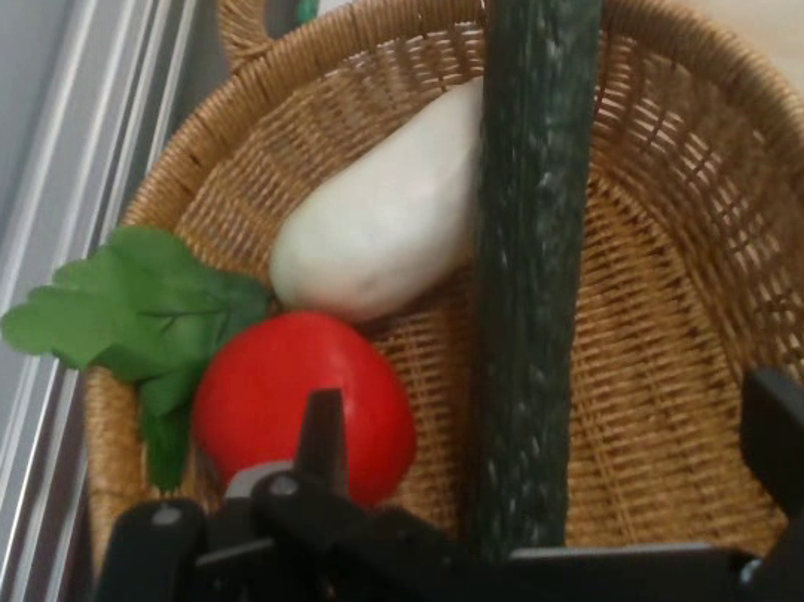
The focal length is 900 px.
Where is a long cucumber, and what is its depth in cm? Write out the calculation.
Location: (534, 199)
Opposite edges: (479, 225), (583, 232)
Apparent size = sqrt((583 - 479)^2 + (232 - 225)^2) = 104 px
Actual size ≈ 3.5 cm
Depth = focal length * actual size / apparent size = 900 * 3.5 / 104 = 30.3 cm
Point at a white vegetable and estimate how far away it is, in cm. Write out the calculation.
Location: (381, 228)
Opposite edges: (358, 159), (445, 275)
Apparent size = sqrt((445 - 358)^2 + (275 - 159)^2) = 145 px
Actual size ≈ 5.6 cm
Depth = focal length * actual size / apparent size = 900 * 5.6 / 145 = 34.8 cm
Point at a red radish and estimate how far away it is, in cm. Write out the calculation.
Location: (287, 399)
Opposite edges: (198, 389), (413, 419)
Apparent size = sqrt((413 - 198)^2 + (419 - 389)^2) = 217 px
Actual size ≈ 7.8 cm
Depth = focal length * actual size / apparent size = 900 * 7.8 / 217 = 32.4 cm
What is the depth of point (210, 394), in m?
0.313
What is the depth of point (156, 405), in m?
0.333
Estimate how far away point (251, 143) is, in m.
0.378
